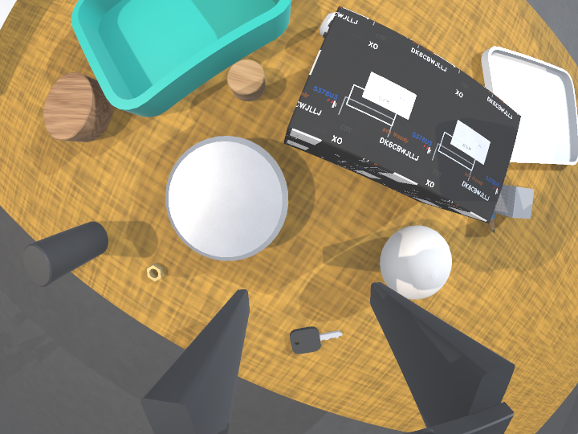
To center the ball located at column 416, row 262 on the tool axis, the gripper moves 2.9 inches to the right and 0.3 inches up.
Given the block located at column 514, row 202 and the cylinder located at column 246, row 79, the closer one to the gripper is the cylinder.
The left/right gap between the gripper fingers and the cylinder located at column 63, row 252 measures 6.7 inches to the left.
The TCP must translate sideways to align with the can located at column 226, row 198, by 2.0 inches to the left.
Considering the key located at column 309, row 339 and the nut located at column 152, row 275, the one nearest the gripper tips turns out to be the key.
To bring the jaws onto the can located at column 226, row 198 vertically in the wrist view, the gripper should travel 2.0 inches up.
